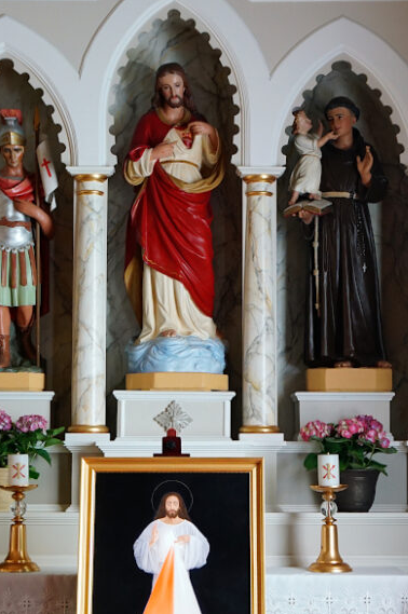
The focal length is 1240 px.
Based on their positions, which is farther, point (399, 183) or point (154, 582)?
point (399, 183)

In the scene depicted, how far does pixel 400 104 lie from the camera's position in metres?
6.69

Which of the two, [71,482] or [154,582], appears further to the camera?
[71,482]

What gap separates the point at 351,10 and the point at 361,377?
1978 mm

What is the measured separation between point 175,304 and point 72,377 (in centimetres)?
68

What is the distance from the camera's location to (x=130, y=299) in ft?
22.8

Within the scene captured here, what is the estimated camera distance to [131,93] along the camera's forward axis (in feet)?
23.6

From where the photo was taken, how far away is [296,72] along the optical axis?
22.0 feet

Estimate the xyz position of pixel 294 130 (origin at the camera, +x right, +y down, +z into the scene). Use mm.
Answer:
(494, -971, 6820)

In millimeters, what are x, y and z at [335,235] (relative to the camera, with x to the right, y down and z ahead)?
(709, -385, 6713)

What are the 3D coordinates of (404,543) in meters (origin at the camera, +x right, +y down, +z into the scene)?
(1.04, 1.23, 6.43)

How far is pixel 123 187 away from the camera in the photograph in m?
7.19

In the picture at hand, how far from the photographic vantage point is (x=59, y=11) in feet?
22.0

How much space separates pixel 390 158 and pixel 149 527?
2.80 metres

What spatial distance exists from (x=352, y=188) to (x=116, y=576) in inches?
101

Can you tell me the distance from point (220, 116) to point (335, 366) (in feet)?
5.40

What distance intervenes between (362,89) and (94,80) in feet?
5.13

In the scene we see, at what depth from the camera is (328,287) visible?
6.71 metres

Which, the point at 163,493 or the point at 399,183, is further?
the point at 399,183

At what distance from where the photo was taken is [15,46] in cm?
667

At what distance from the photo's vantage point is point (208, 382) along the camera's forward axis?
21.4ft
